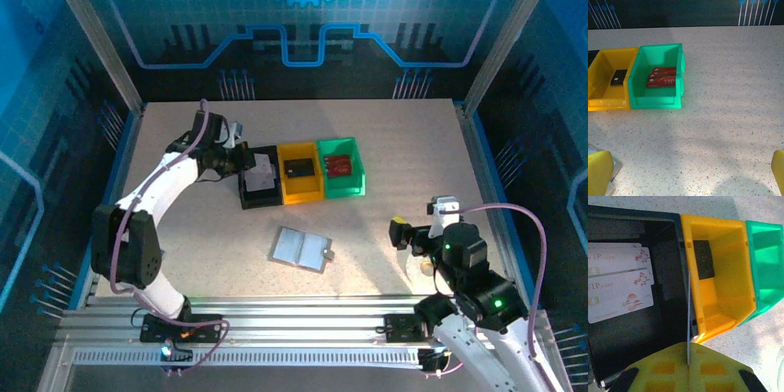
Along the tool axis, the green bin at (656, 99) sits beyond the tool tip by 26 centimetres.
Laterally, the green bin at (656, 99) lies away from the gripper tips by 8 centimetres left.
